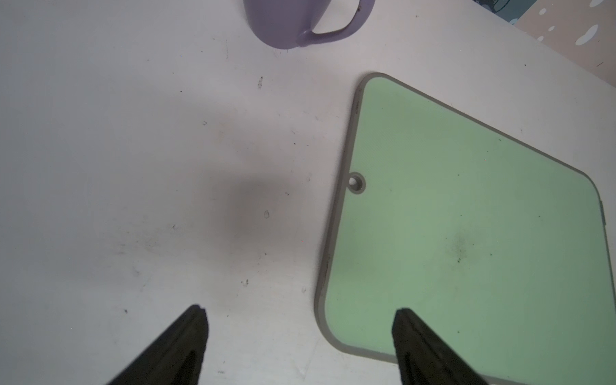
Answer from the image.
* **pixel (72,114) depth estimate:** 15.4 cm.
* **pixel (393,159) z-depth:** 21.5 cm.
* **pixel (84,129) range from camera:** 15.4 cm.
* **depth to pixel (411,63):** 26.1 cm.
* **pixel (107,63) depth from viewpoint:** 16.8 cm.
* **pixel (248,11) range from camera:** 19.0 cm.
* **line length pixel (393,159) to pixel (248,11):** 17.5 cm.
